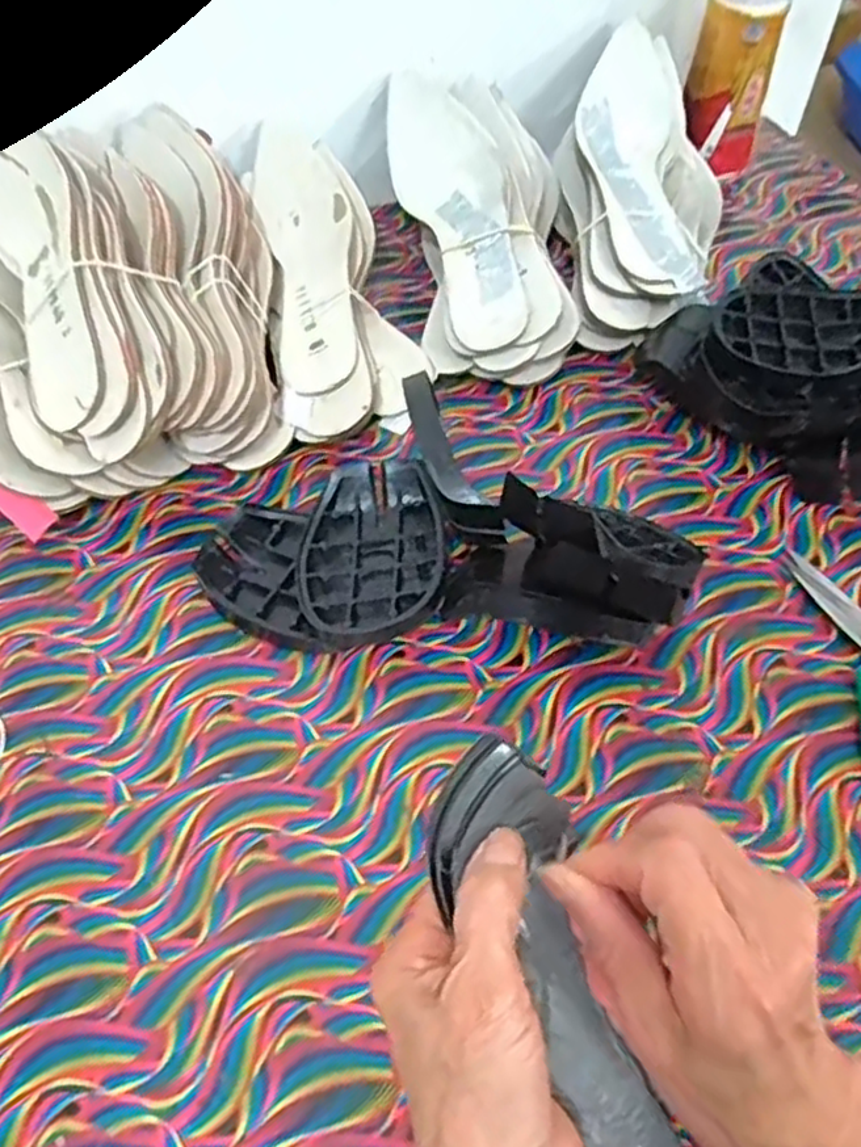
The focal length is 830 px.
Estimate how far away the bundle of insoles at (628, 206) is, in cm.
65.4
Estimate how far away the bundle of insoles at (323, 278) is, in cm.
60.5
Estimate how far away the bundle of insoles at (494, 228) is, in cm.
63.6
